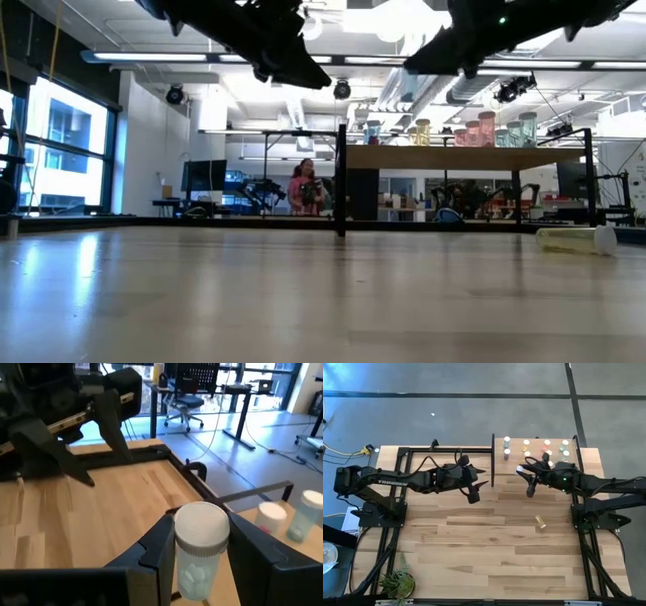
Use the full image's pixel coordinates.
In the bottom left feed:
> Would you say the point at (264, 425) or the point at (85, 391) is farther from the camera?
the point at (264, 425)
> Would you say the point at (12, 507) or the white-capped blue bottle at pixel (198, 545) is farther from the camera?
the point at (12, 507)
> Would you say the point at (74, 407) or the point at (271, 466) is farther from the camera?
the point at (271, 466)
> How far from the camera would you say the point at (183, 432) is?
about 3.40 m
